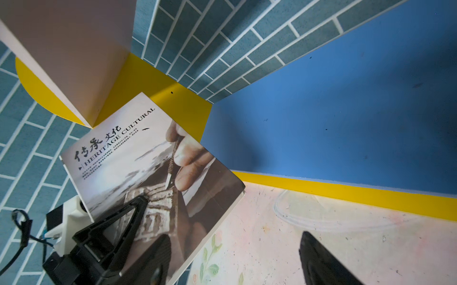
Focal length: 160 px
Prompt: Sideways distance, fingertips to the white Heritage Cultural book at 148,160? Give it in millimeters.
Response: 116 millimeters to the left

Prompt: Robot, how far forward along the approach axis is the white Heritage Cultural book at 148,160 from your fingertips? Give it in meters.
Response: 0.135 meters

